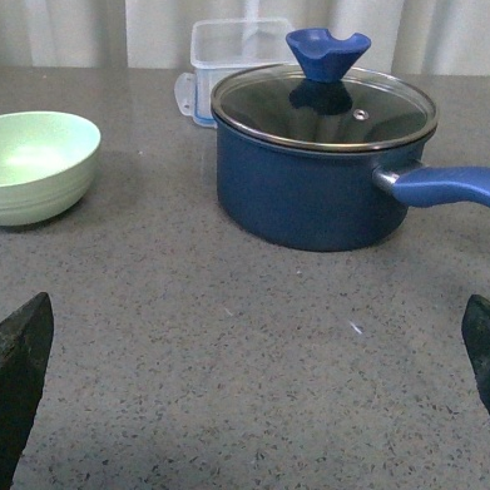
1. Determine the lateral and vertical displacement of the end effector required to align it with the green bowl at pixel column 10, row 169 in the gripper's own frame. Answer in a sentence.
Shift 183 mm to the left and 132 mm down.
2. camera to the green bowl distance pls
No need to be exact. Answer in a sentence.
It's 441 mm away.
